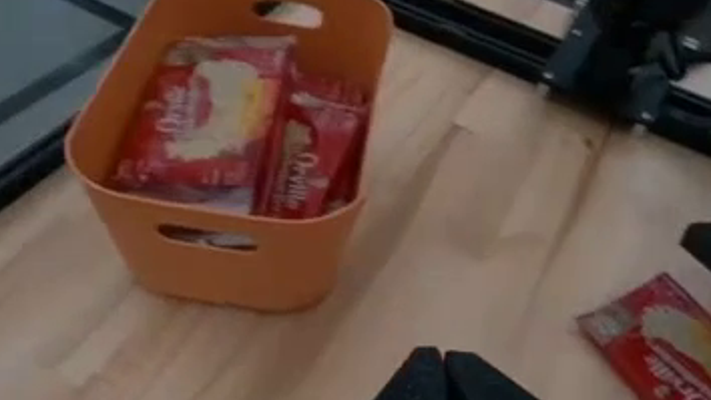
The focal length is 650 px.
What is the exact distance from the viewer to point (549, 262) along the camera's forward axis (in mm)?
553

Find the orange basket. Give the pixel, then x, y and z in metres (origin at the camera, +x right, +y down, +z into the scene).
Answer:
[215,232], at (-0.086, 0.021, 0.408)

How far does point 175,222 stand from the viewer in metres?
0.396

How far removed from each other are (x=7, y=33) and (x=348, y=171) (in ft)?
7.249

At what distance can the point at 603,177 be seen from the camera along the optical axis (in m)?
0.646

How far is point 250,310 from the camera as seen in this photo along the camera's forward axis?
0.482 m

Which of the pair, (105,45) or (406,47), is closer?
(406,47)

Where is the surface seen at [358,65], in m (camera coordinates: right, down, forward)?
(0.004, -0.119, 0.600)

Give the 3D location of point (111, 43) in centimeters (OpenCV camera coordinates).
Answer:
(-84.7, -53.8, 237.6)

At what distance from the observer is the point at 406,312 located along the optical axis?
0.498 metres

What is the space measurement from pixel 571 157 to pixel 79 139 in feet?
1.507

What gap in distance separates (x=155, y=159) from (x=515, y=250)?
11.92 inches

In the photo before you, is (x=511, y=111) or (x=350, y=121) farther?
(x=511, y=111)

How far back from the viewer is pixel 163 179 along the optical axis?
0.440 m

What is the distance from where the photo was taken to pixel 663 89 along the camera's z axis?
708 millimetres

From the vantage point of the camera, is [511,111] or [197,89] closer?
[197,89]

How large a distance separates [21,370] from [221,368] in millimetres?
129

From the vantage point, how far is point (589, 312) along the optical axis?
51.8 centimetres
